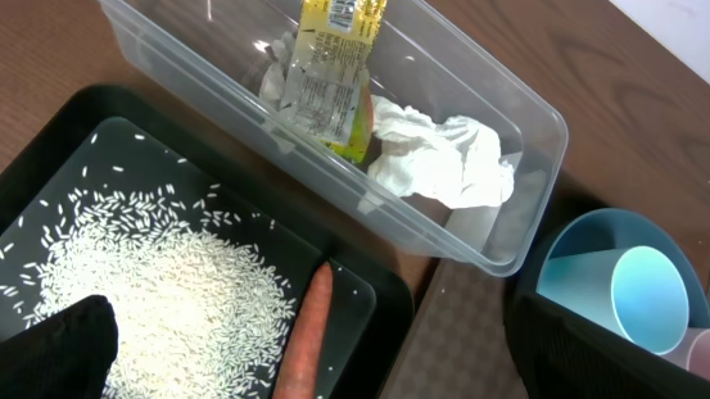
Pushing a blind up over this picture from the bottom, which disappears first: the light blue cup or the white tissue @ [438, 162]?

the light blue cup

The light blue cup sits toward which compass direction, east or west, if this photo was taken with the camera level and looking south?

west

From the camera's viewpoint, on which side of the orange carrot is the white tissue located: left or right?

right

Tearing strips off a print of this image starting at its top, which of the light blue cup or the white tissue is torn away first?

the white tissue

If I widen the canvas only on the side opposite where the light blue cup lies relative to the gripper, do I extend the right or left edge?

left

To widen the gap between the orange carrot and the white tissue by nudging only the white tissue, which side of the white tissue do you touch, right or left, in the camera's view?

left

